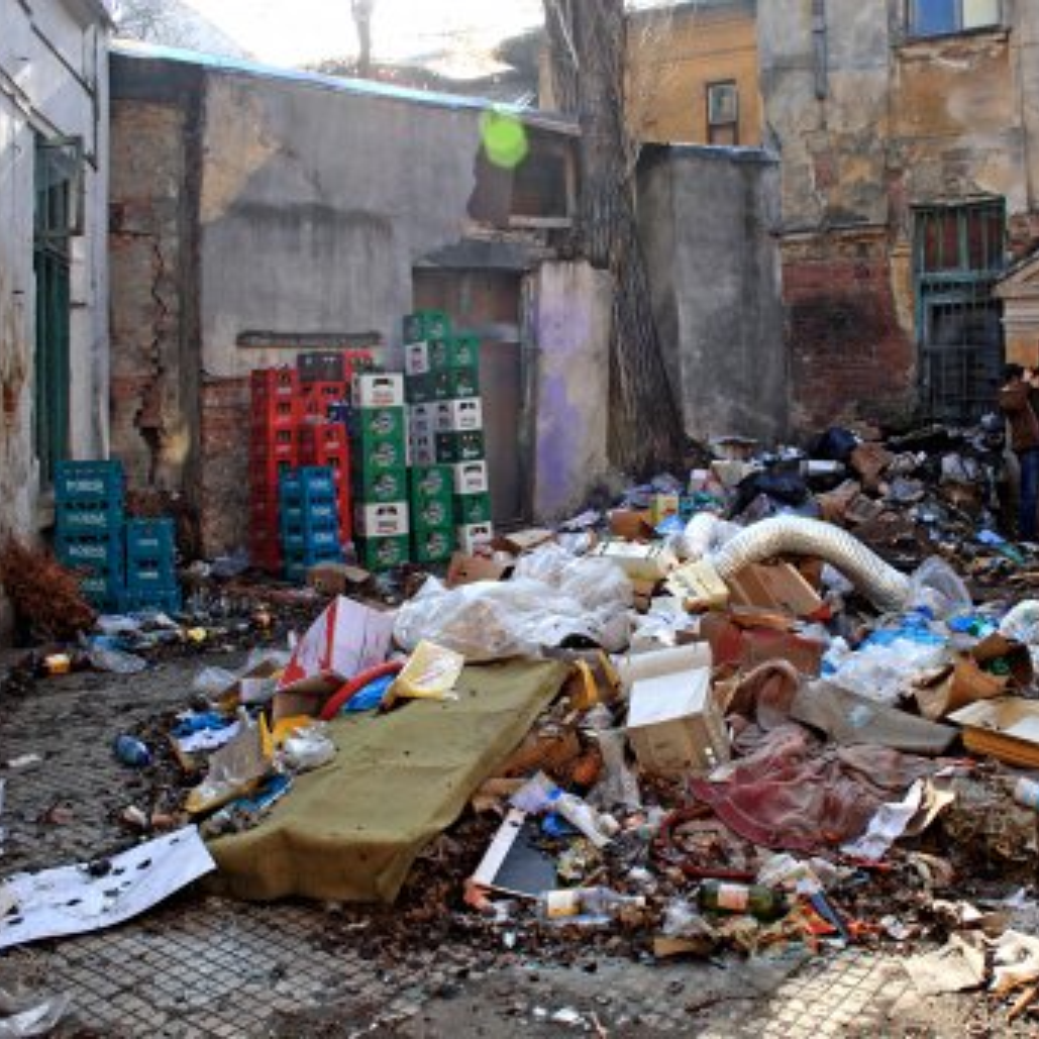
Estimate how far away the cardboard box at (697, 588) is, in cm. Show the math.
Opposite edges: (681, 564), (713, 608)
Physical span: about 31.1 cm
Span in the image = sqrt((713 - 681)^2 + (608 - 564)^2) = 54 px
Focal length: about 1350 px
Distance from the camera = focal length * physical span / span in the image = 1350 * 31.1 / 54 = 777.5 cm
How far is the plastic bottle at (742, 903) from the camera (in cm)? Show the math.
Opposite edges: (696, 894), (787, 907)
Physical span: about 29.6 cm
Span in the image = sqrt((787 - 696)^2 + (907 - 894)^2) = 92 px
Distance from the camera = focal length * physical span / span in the image = 1350 * 29.6 / 92 = 434.3 cm
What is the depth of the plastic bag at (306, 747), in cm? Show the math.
Opposite edges: (276, 759), (333, 739)
Physical span: about 23.9 cm
Span in the image = sqrt((333 - 276)^2 + (759 - 739)^2) = 60 px
Distance from the camera = focal length * physical span / span in the image = 1350 * 23.9 / 60 = 537.7 cm
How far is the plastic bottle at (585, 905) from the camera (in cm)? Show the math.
Opposite edges: (541, 905), (645, 905)
Physical span: about 33.9 cm
Span in the image = 645 - 541 = 104 px
Distance from the camera = focal length * physical span / span in the image = 1350 * 33.9 / 104 = 440.0 cm
